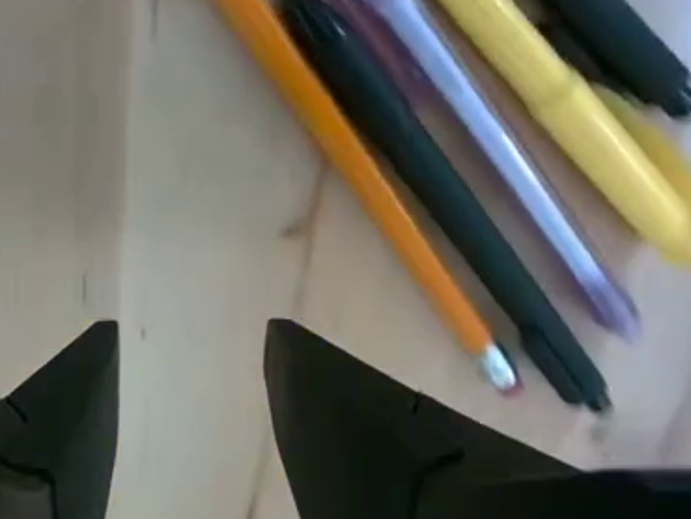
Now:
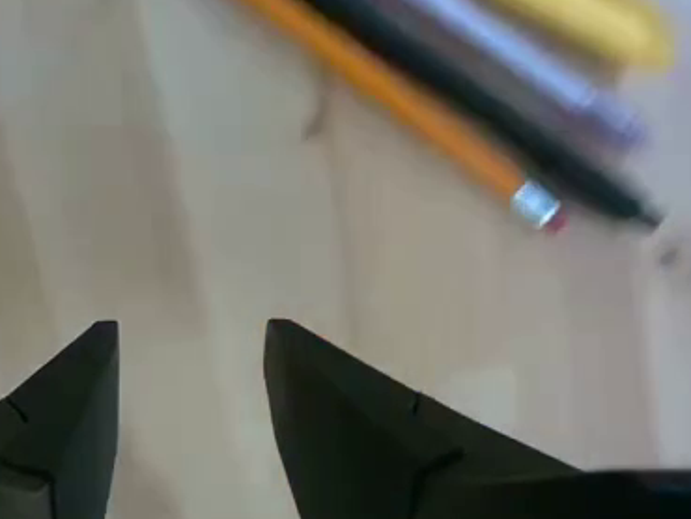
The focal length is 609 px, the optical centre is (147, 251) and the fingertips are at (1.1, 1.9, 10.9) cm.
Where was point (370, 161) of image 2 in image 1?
[344, 272]
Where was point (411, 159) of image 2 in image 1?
[387, 281]
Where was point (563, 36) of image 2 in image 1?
[606, 201]
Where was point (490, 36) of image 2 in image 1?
[528, 183]
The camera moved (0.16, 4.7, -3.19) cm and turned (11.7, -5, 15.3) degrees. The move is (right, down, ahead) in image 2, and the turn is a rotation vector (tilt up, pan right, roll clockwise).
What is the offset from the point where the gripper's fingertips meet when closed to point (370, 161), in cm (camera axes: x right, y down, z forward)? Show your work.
In image 1: (344, 272)
Lens distortion: small
With the camera's turn undone = (344, 272) rotated by (-11.7, 5, -15.3) degrees = (424, 337)
Parallax in y = 337 - 161 = 176 px
Pixels from centre = 337 - 251 = 86 px
Depth = (focal length * move down - pixels from centre * move ahead) / parallax = (609 * 4.7 - 86 * (-3.19)) / 176 = (2862.3 - (-274.34)) / 176 = 3136.64 / 176 = 17.8 cm
Right of the camera = (x - centre x) * depth / focal length = (370 - 147) * 17.8 / 609 = 6.5 cm
Down from the camera = (y - centre y) * depth / focal length = (161 - 251) * 17.8 / 609 = -2.6 cm
Offset = (right, down, depth) - fingertips = (6.5, -2.6, 17.8) - (1.1, 1.9, 10.9) = (5.4, -4.5, 6.9) cm
If I closed now, would that point be between the fingertips? no
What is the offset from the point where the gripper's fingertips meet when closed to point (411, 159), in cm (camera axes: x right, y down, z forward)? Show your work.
In image 1: (387, 281)
Lens distortion: small
With the camera's turn undone = (387, 281) rotated by (-11.7, 5, -15.3) degrees = (473, 334)
Parallax in y = 334 - 159 = 175 px
Pixels from centre = 334 - 251 = 83 px
Depth = (focal length * move down - pixels from centre * move ahead) / parallax = (609 * 4.7 - 83 * (-3.19)) / 175 = (2862.3 - (-264.77)) / 175 = 3127.07 / 175 = 17.9 cm
Right of the camera = (x - centre x) * depth / focal length = (411 - 147) * 17.9 / 609 = 7.8 cm
Down from the camera = (y - centre y) * depth / focal length = (159 - 251) * 17.9 / 609 = -2.7 cm
Offset = (right, down, depth) - fingertips = (7.8, -2.7, 17.9) - (1.1, 1.9, 10.9) = (6.7, -4.6, 7.0) cm
If I closed now, would that point be between the fingertips? no
